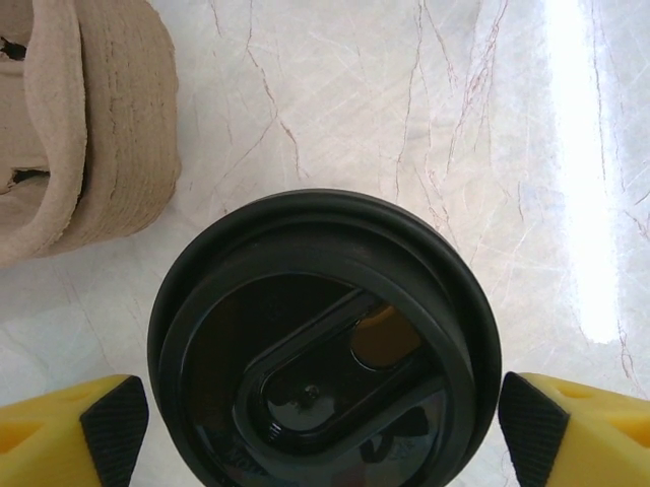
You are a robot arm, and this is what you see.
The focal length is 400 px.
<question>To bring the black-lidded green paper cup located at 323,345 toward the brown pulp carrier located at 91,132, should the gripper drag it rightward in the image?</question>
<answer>no</answer>
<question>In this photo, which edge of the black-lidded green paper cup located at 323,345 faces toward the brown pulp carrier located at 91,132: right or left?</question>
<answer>left</answer>
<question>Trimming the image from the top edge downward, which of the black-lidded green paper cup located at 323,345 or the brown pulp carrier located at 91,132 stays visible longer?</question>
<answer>the black-lidded green paper cup</answer>
